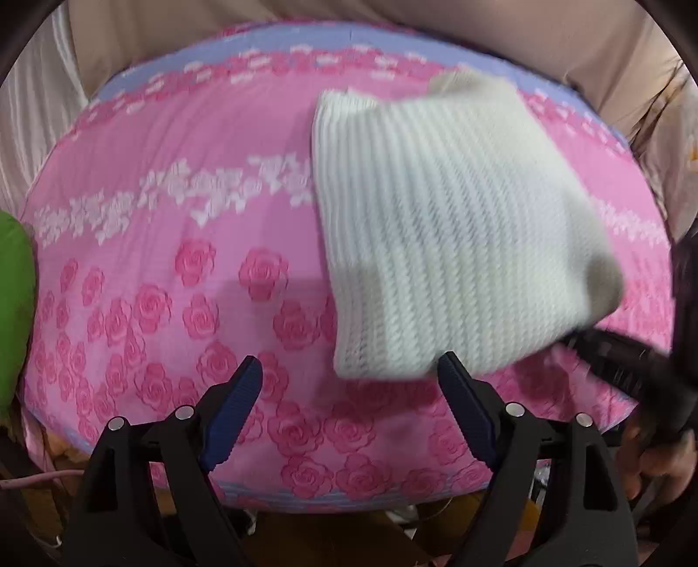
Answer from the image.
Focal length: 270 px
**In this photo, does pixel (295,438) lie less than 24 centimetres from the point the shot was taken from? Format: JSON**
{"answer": true}

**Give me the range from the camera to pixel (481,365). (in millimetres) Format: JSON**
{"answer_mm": 127}

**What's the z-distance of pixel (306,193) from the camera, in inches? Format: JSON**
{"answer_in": 8.5}

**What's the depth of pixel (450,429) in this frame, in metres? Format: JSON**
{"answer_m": 0.162}

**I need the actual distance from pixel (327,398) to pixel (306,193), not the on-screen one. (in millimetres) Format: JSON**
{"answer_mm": 161}

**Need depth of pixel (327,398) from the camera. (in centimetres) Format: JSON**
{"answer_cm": 16.5}

